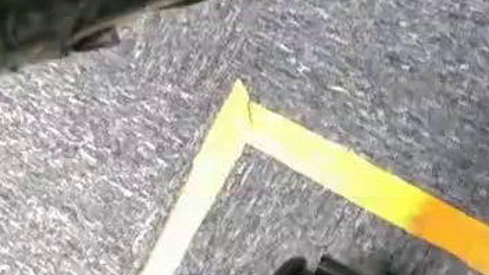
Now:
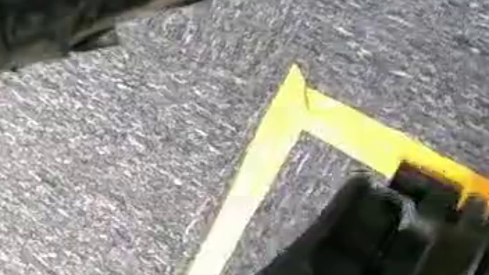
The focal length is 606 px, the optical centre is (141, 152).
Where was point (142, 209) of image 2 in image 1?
[93, 220]
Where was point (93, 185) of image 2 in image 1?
[45, 197]
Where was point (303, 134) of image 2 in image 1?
[247, 146]
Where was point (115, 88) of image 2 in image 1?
[67, 102]
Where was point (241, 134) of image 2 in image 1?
[187, 146]
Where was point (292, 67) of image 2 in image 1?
[236, 82]
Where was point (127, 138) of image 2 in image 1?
[78, 151]
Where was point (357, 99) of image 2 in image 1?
[297, 113]
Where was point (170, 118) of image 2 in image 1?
[120, 132]
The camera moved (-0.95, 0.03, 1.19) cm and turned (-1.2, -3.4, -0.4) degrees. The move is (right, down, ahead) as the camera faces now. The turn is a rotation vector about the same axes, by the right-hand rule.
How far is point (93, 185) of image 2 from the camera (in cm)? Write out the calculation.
Same point in image 1: (45, 197)
Lens distortion: small
With the camera's turn undone = (45, 197) rotated by (1.2, 3.4, 0.4) degrees = (81, 183)
Disparity in x = 81 − 93 = -12 px
Pixels from centre = 81 − 141 = -60 px
Depth = (focal length × move right − pixels from centre × move ahead) ÷ disparity = (606 × (-0.95) − (-60) × 1.19) ÷ (-12) = (-575.7 − (-71.4)) ÷ (-12) = -504.3 ÷ (-12) = 42.0 cm
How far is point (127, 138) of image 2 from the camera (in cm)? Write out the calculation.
Same point in image 1: (78, 151)
Lens distortion: small
With the camera's turn undone = (78, 151) rotated by (1.2, 3.4, 0.4) degrees = (114, 138)
Disparity in x = 114 − 127 = -13 px
Pixels from centre = 114 − 141 = -27 px
Depth = (focal length × move right − pixels from centre × move ahead) ÷ disparity = (606 × (-0.95) − (-27) × 1.19) ÷ (-13) = (-575.7 − (-32.13)) ÷ (-13) = -543.57 ÷ (-13) = 41.8 cm
